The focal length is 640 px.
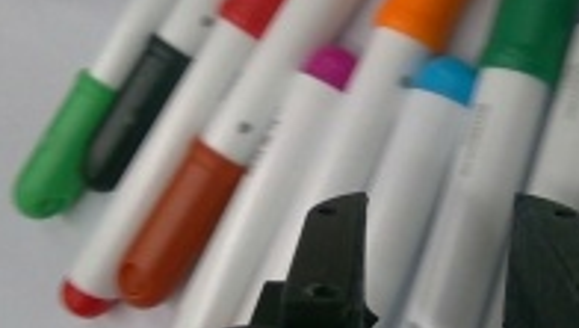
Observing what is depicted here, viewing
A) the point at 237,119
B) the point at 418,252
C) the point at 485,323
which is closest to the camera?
the point at 485,323

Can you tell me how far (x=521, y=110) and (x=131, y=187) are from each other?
107 millimetres

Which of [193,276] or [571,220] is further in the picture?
[193,276]

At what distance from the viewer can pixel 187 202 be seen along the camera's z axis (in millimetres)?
171

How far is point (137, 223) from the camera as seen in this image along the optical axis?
0.181m

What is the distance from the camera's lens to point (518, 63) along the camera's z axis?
12.9cm

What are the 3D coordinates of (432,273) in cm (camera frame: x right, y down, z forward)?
(2.9, 2.2, 12.5)

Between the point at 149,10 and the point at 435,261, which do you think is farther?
the point at 149,10

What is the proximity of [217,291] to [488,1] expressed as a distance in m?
0.095

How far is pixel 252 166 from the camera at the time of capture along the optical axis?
0.165m

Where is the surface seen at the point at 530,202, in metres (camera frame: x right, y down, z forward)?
(0.036, 0.006, 0.092)

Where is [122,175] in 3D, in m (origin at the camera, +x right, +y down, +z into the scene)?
(-0.047, 0.004, 0.192)

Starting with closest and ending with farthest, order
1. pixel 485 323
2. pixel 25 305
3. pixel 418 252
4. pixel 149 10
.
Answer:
pixel 485 323
pixel 418 252
pixel 149 10
pixel 25 305

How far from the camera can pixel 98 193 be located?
20.5 centimetres

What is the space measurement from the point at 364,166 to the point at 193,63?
61mm

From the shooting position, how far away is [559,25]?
0.129 metres

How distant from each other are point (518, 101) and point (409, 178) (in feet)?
0.094

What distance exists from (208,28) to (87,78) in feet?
0.137

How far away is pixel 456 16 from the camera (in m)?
0.147

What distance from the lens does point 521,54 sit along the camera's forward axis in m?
0.129

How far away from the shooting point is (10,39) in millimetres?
246

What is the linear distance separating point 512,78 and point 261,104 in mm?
65

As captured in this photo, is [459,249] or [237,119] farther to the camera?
[237,119]
